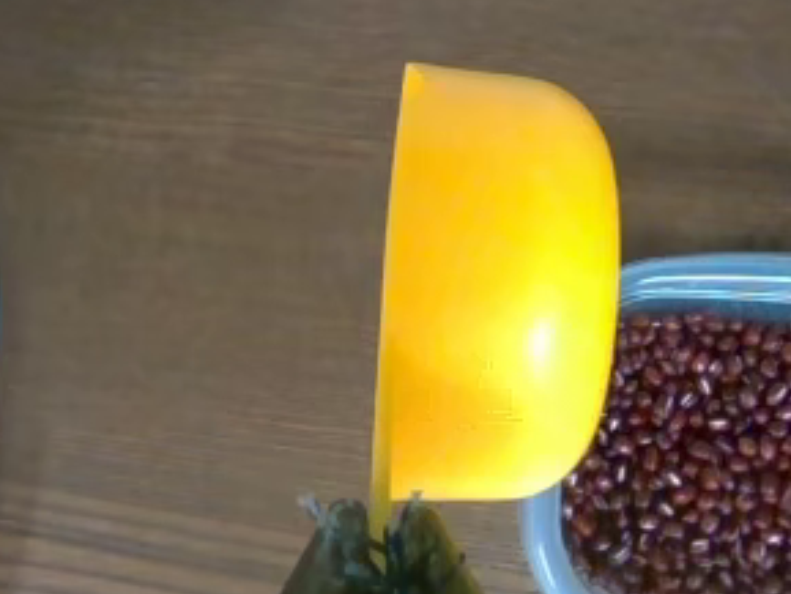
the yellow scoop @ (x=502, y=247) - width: 3 cm
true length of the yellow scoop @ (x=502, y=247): 5 cm
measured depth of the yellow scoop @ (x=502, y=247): 10 cm
